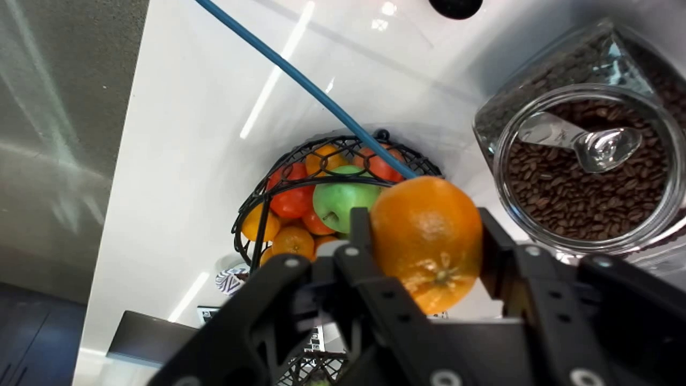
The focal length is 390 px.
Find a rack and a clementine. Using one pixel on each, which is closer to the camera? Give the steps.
Rack: at (288, 184), depth ≈ 41.2 cm
Clementine: at (426, 243), depth ≈ 14.3 cm
Depths: 14.3 < 41.2
Closer to the camera: clementine
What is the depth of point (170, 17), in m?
0.38
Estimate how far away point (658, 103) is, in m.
0.26
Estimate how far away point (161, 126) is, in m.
0.50
